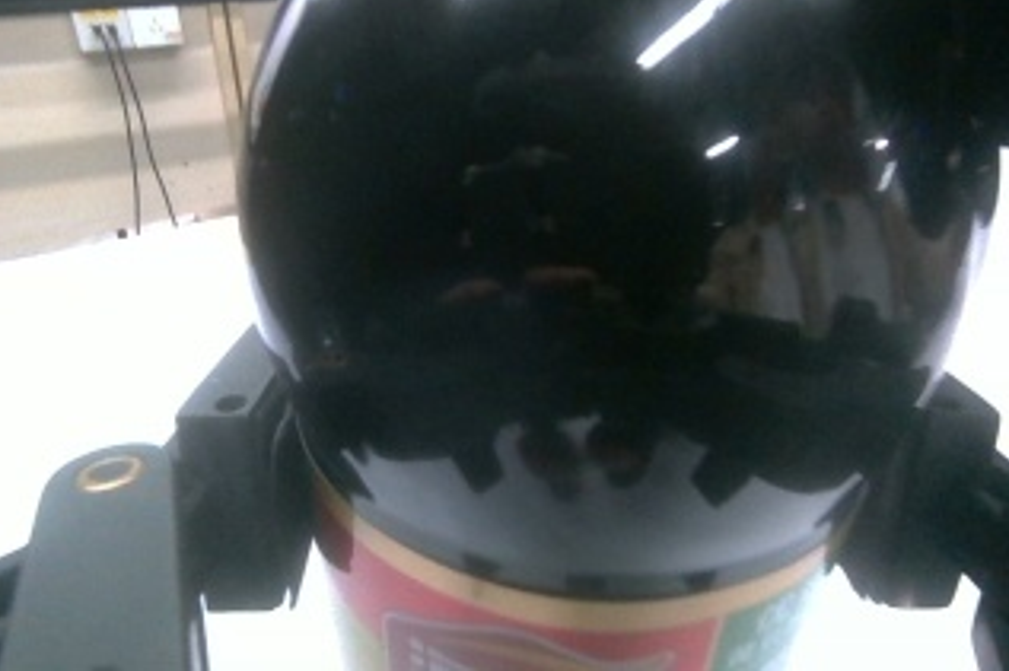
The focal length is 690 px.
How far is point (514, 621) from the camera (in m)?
0.068
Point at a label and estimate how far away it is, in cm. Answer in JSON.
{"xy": [428, 618], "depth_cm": 7.2}
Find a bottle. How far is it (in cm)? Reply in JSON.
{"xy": [619, 173], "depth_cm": 4.9}
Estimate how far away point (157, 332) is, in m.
0.312
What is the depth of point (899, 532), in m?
0.076
